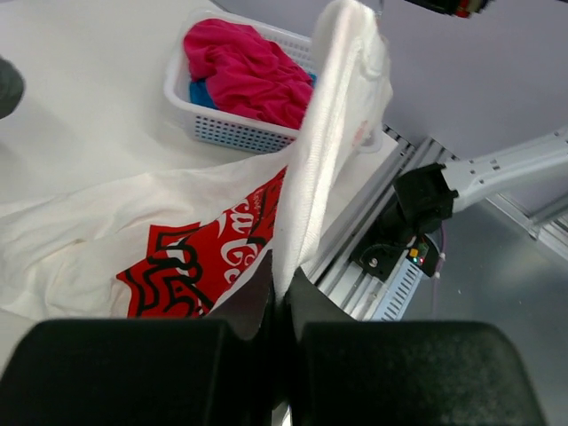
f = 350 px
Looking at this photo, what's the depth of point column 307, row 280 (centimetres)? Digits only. 10.8
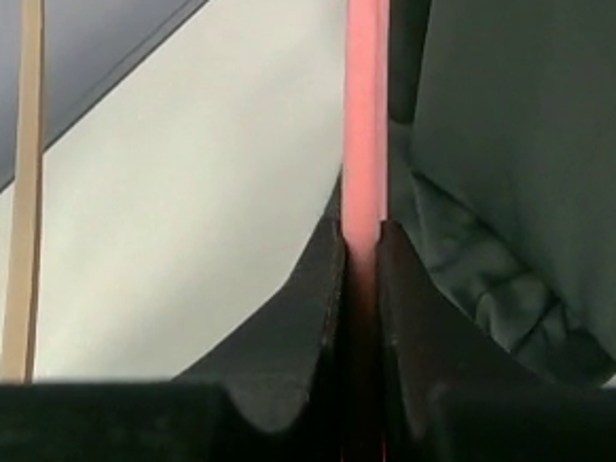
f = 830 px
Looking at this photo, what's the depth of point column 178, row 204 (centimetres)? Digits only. 62.6
